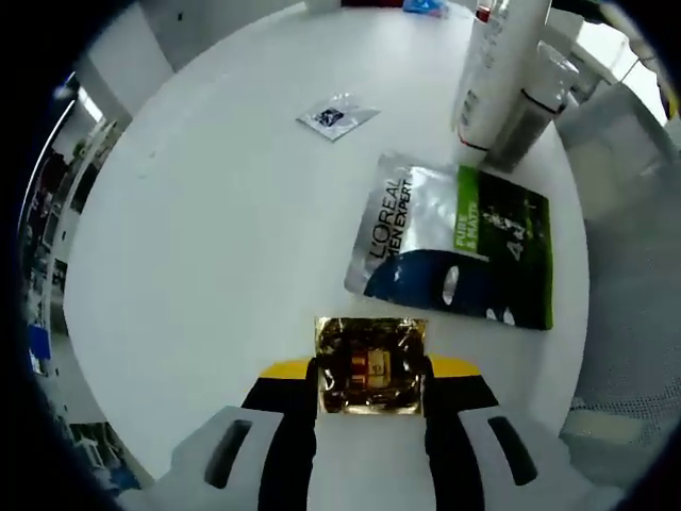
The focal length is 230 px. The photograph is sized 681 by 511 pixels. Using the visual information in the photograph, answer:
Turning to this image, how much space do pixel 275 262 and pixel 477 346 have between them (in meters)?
0.148

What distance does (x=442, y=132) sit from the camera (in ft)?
0.572

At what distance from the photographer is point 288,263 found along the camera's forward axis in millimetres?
149

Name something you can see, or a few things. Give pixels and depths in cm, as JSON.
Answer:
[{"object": "crinkled gold foil sachet", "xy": [370, 364], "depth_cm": 11.5}, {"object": "round white bench", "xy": [213, 234], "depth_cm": 16.0}, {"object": "silver-green pouch", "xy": [457, 245], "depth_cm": 14.1}]

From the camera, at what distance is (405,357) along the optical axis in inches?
4.49

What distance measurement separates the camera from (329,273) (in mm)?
145

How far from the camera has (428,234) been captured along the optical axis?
14.5 centimetres

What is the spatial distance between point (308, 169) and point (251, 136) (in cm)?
9.3

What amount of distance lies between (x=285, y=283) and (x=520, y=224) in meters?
0.182

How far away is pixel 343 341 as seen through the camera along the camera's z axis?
12.2cm

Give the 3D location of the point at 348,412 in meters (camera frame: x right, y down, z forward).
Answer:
(-0.008, 0.088, 0.112)

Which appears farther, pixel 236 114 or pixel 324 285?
pixel 236 114

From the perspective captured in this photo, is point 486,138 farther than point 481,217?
No

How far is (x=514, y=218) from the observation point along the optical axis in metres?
0.146

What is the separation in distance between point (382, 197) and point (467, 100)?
0.305 feet

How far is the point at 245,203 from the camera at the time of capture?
0.165m

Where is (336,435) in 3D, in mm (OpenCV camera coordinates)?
(-17, 114, 116)

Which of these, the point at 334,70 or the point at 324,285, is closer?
the point at 324,285
